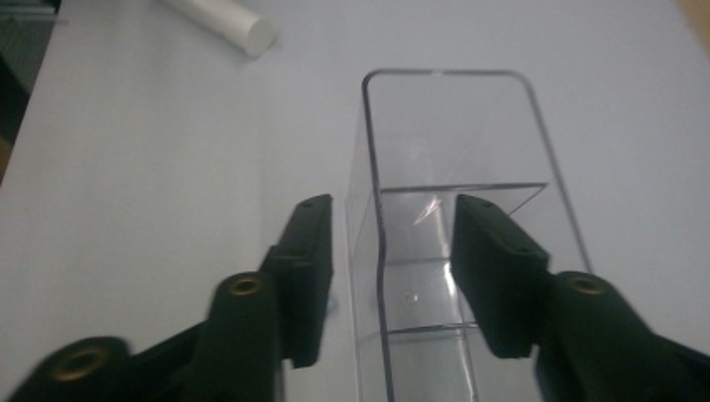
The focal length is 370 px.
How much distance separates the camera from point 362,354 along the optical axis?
0.185 metres

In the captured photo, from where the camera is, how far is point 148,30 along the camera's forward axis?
0.253 m

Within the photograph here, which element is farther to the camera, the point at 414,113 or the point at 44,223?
the point at 414,113

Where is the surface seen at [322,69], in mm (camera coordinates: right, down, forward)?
(-23, -92, 256)

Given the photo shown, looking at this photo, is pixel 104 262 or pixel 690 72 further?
pixel 690 72

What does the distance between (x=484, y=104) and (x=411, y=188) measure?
3.63 inches

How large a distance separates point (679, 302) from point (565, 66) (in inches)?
7.12

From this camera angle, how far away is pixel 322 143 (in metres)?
0.232

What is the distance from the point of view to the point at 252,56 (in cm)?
25.2

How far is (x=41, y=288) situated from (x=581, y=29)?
0.412 m

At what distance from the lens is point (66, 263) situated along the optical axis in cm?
18.8

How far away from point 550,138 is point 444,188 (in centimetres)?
9.2

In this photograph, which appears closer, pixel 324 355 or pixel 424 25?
pixel 324 355

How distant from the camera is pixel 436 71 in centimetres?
26.6

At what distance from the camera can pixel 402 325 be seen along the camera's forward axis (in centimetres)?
19.3

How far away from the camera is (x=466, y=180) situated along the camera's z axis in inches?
9.13

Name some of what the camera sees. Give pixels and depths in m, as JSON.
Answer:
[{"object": "box", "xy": [456, 136], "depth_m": 0.245}]

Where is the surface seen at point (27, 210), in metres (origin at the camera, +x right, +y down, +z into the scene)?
(-0.178, 0.005, 0.196)
